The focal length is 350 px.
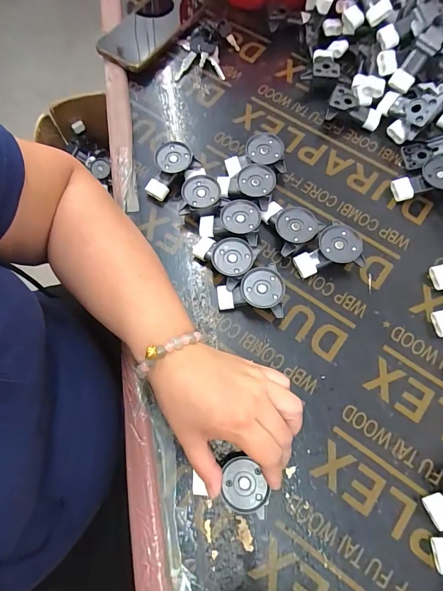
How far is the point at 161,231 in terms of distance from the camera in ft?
1.330

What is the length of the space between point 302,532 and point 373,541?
61 millimetres

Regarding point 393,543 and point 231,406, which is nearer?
point 231,406

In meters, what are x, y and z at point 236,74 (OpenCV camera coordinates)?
(0.018, -0.301, 0.491)

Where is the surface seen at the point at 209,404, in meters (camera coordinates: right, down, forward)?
(-0.009, 0.084, 0.261)

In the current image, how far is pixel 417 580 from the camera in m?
0.296

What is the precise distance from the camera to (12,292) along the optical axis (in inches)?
10.46

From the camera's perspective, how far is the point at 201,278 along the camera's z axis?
1.267 ft

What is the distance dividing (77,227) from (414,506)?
402mm

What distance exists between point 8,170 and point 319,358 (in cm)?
33.0

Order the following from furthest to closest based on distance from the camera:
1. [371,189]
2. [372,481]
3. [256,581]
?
[371,189], [372,481], [256,581]

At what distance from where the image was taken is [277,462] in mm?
266

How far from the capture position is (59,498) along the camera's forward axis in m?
0.300

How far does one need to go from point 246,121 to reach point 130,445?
0.411 m

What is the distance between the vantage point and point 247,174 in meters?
0.404

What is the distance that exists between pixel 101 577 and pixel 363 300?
45.2 cm

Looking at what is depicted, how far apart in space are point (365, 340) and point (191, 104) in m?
0.368

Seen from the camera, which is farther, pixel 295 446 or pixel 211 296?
pixel 211 296

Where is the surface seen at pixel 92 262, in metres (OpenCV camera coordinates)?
(-0.119, -0.030, 0.313)

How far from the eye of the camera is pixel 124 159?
427mm

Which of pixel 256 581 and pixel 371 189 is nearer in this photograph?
pixel 256 581

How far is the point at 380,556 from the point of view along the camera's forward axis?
0.300 metres

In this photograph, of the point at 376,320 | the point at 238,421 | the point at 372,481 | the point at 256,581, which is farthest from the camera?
the point at 376,320
